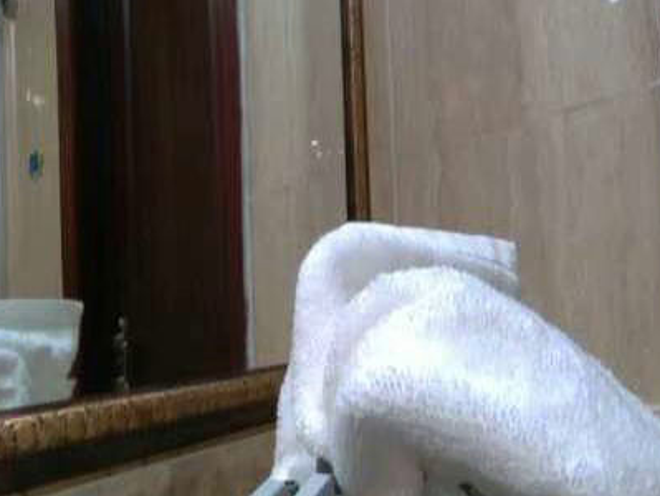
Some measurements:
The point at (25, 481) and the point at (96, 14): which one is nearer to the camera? The point at (25, 481)
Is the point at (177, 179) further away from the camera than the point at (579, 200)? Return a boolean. True
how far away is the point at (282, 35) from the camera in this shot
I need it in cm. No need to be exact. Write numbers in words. One hundred two centimetres
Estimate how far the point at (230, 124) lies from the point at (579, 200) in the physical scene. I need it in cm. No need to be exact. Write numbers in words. Sixty-seven centimetres
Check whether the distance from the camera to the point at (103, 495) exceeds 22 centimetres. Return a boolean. True
